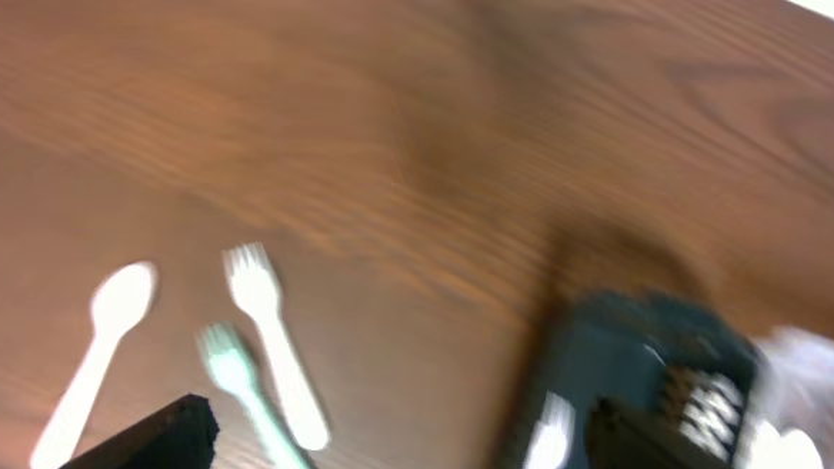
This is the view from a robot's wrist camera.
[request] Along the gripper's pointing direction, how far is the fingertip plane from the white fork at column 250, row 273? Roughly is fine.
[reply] 9 in.
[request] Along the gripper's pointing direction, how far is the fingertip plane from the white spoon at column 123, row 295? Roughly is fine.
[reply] 9 in.
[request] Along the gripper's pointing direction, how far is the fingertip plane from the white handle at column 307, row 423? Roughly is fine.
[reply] 7 in.
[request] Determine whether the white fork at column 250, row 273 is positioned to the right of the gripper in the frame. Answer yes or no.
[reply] No.
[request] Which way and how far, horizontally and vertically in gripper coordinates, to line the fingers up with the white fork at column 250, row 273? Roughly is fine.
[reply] 4 in to the left, 4 in down.
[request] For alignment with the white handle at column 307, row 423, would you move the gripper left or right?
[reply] Left.
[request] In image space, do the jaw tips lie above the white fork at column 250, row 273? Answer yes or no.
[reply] No.
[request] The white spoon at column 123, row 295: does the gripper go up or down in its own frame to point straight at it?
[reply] Down.
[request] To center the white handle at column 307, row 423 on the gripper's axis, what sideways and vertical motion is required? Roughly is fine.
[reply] 3 in to the left, 7 in down.
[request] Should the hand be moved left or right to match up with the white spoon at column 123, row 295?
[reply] Left.
